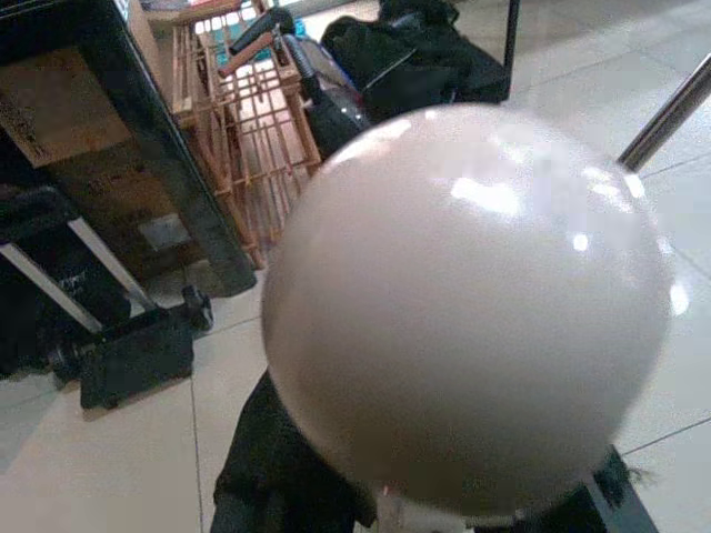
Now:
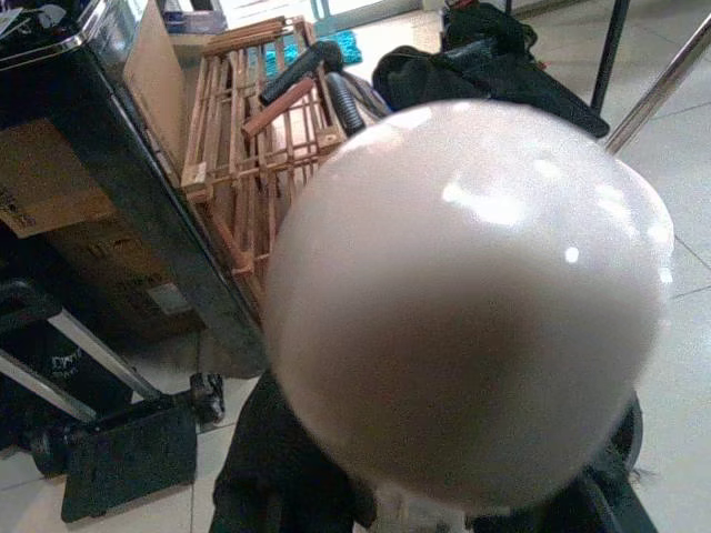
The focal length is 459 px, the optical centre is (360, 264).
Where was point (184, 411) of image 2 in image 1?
[179, 321]
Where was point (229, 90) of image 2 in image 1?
[201, 49]
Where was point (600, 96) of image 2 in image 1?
[508, 60]
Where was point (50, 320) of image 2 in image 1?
[70, 224]
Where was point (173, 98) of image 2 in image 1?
[155, 56]
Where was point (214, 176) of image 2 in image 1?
[198, 106]
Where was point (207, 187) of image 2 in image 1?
[194, 114]
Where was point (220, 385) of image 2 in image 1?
[208, 300]
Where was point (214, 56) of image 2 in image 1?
[184, 25]
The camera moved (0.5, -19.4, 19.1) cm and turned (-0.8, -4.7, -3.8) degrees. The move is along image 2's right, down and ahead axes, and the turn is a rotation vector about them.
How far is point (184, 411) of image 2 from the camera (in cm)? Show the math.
In image 1: (179, 321)
Lens distortion: small
Corrected for the turn = (179, 321) rotated by (0.8, 4.7, 3.8) degrees = (218, 302)
Disparity in y = 302 - 411 = -109 px
Pixels from centre = 302 - 264 = 38 px
Depth = (focal length · move down - pixels from centre · move ahead) / disparity = (459 · (-19.4) - 38 · 19.1) / (-109) = (-8904.6 - 725.8) / (-109) = -9630.4 / (-109) = 88.4 cm
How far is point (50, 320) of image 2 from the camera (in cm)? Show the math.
In image 1: (70, 224)
Lens distortion: small
Corrected for the turn = (70, 224) rotated by (0.8, 4.7, 3.8) degrees = (123, 202)
Disparity in y = 202 - 320 = -118 px
Pixels from centre = 202 - 264 = -62 px
Depth = (focal length · move down - pixels from centre · move ahead) / disparity = (459 · (-19.4) - (-62) · 19.1) / (-118) = (-8904.6 - (-1184.2)) / (-118) = -7720.4 / (-118) = 65.4 cm
